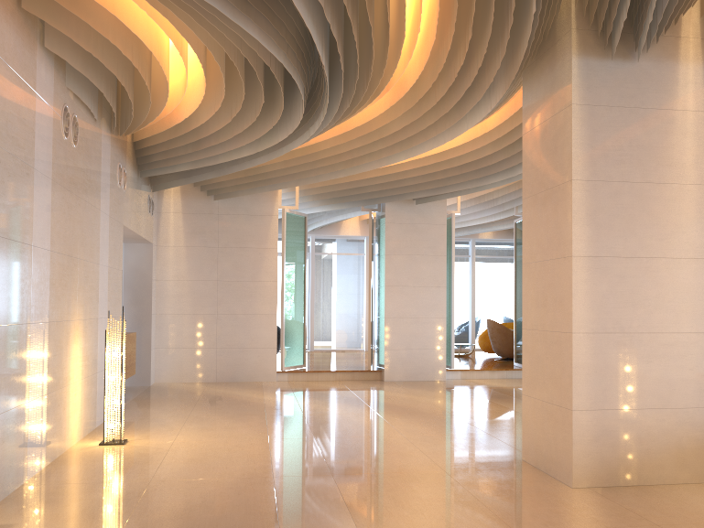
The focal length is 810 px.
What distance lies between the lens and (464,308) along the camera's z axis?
78.8ft

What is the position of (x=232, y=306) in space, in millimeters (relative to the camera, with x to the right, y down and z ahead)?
(-2292, 819, 15924)

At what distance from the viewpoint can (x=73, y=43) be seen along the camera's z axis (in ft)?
25.5

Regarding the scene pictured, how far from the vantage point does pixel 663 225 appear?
660cm

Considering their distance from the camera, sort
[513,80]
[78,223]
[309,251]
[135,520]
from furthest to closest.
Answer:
[309,251] > [78,223] > [513,80] > [135,520]

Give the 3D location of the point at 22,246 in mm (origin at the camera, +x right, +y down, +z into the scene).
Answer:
(-2625, -136, 6711)

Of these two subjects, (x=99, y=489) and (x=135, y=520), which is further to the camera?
(x=99, y=489)

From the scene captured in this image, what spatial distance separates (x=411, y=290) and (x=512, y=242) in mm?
9105

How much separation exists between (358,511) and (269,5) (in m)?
3.84

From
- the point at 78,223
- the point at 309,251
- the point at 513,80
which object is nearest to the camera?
the point at 513,80

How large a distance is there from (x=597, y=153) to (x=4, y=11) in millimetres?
4664

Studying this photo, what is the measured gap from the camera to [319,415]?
10865mm

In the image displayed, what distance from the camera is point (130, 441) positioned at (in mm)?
8862

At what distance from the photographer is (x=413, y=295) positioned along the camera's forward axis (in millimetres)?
16067

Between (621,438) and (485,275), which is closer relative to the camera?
(621,438)

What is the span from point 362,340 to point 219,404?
11.7 meters

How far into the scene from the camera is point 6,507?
19.7 ft

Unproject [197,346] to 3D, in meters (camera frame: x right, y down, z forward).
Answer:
(-2.95, 1.58, 15.80)

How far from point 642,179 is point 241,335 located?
10.6m

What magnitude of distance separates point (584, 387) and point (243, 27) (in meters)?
3.85

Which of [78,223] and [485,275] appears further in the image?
[485,275]

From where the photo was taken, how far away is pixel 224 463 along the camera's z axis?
7582mm

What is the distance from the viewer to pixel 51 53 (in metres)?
7.61
